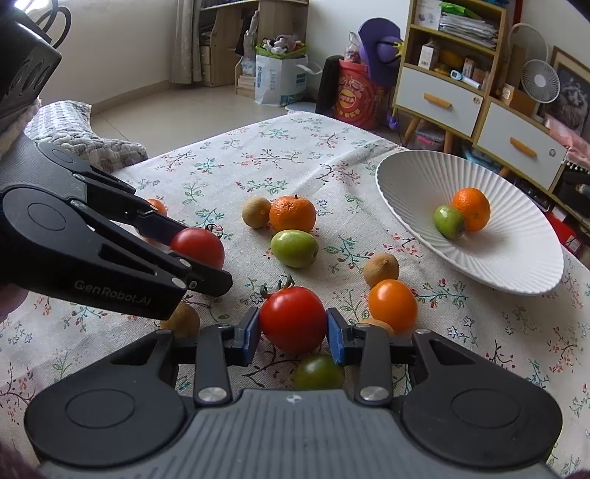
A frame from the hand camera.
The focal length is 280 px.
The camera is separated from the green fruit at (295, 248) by 19.2cm.
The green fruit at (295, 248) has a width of 3.5cm.
